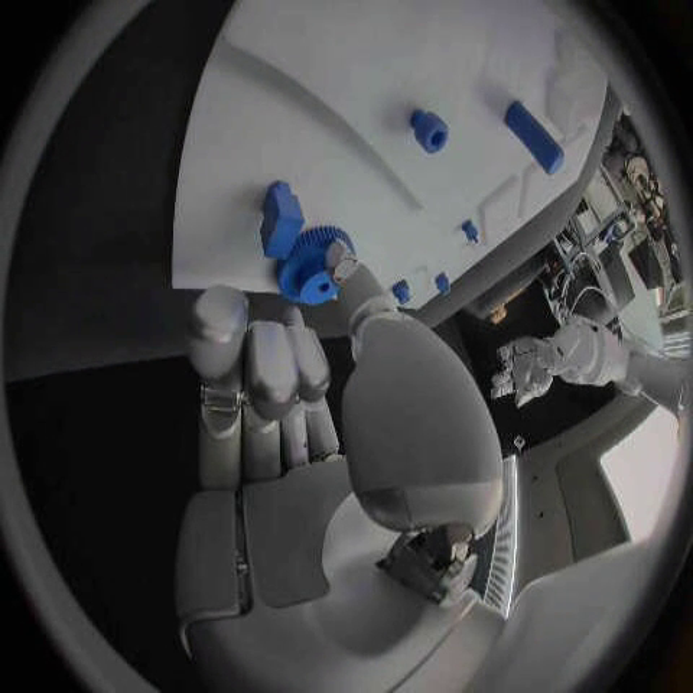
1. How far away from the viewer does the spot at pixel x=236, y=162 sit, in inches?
The camera is 2.5 in from the spot at pixel x=236, y=162.
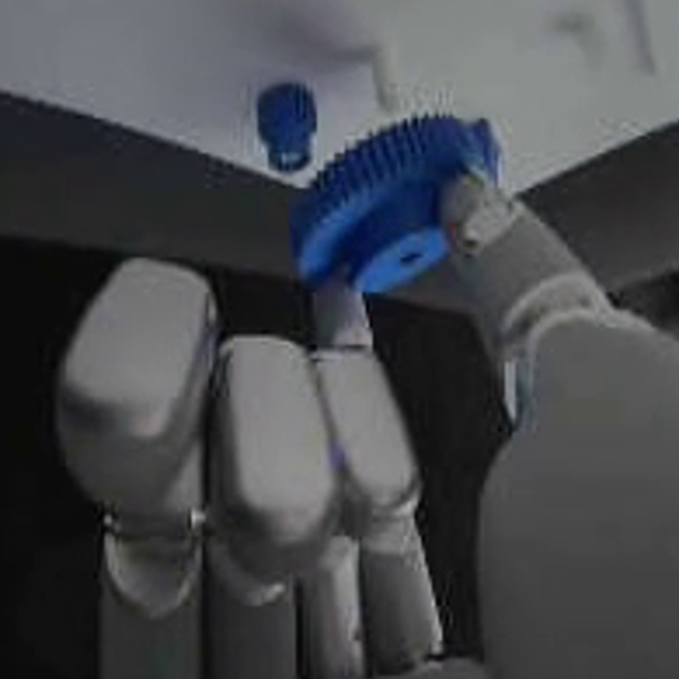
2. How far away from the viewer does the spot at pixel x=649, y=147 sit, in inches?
The camera is 9.3 in from the spot at pixel x=649, y=147.
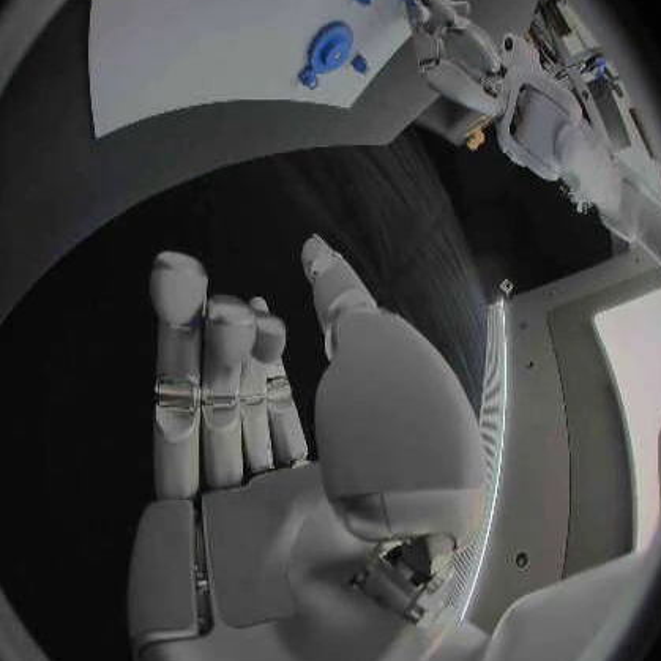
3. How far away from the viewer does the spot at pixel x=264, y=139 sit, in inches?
The camera is 10.5 in from the spot at pixel x=264, y=139.
